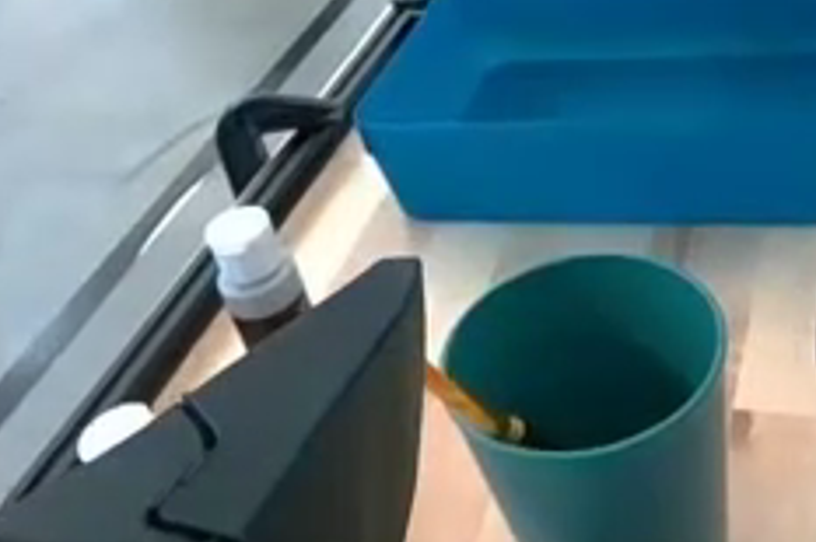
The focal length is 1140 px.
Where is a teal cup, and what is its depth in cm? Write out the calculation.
Position in the image: (586, 351)
Endpoints: (476, 459), (721, 462)
Span in the image = √((721 - 476)² + (462 - 459)²) = 245 px
Actual span ≈ 7.4 cm
Distance = focal length · actual span / span in the image = 1140 · 7.4 / 245 = 34.4 cm
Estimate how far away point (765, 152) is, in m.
0.53
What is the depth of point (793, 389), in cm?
46.5
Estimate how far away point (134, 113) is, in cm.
269.9
